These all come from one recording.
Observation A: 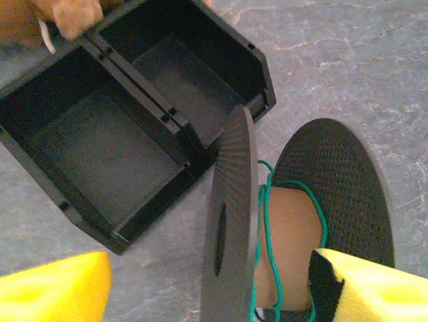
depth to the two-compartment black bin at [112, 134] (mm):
320
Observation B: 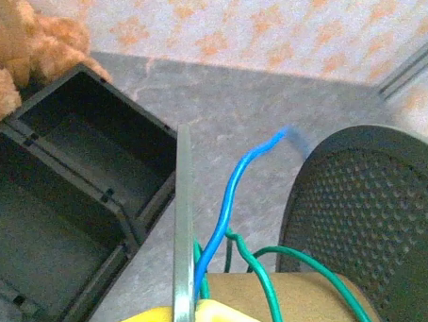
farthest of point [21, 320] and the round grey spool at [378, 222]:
point [21, 320]
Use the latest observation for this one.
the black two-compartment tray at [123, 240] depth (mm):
363
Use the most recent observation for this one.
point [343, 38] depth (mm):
721
